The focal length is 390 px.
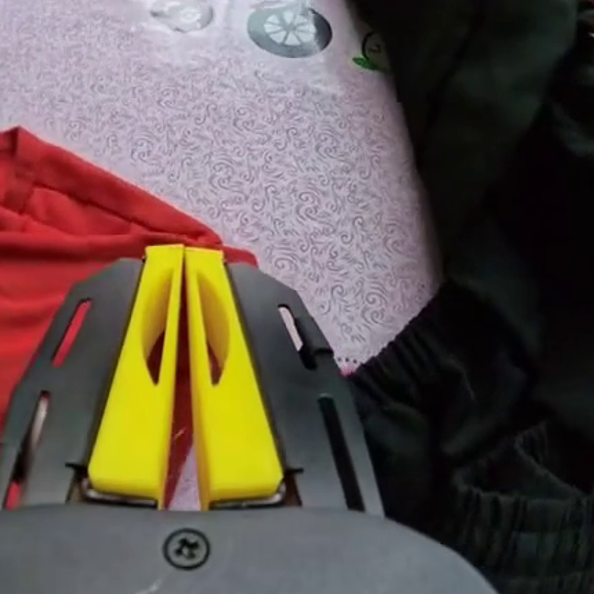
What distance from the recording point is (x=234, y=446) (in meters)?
0.067

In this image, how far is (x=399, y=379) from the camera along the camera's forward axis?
0.676 feet

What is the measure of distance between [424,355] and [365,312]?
1.63 inches

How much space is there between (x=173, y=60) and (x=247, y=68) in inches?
2.20

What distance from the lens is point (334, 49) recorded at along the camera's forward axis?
0.830 feet

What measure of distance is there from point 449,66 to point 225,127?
5.53 inches

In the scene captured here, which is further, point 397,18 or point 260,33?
point 260,33

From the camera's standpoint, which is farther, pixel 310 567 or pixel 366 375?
pixel 366 375

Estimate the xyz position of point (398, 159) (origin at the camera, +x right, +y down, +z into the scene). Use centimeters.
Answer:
(6.9, -8.6, 24.4)

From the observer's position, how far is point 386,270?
0.231m

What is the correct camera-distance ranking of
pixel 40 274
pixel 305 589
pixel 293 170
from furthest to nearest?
1. pixel 293 170
2. pixel 40 274
3. pixel 305 589

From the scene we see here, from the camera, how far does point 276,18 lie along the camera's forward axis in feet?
0.829

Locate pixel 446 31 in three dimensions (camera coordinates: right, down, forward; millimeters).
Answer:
(91, -136, 178)

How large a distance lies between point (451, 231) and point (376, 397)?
9.0cm

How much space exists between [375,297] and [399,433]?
76 millimetres

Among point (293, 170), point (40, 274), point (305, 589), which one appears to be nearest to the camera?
point (305, 589)

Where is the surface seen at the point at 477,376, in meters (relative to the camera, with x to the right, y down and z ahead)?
(0.099, 0.043, 0.205)

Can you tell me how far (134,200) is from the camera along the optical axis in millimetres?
208

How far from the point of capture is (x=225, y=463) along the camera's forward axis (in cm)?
6.4

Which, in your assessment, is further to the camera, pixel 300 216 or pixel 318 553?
pixel 300 216

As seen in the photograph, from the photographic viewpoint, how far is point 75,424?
2.38 inches

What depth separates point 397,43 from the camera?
0.212 meters

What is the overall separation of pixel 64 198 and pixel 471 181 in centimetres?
22.9
